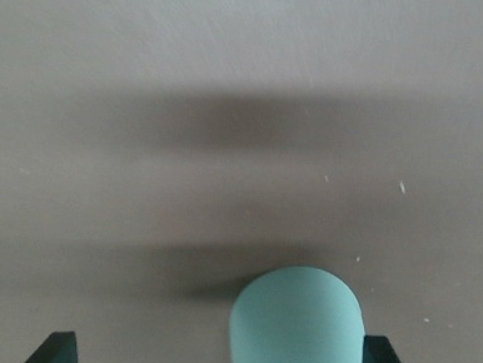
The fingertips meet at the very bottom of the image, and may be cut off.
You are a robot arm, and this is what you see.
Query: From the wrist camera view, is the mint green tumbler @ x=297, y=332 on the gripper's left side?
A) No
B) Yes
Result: A
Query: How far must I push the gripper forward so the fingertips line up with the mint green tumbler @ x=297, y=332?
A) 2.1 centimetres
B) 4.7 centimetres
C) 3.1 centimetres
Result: B
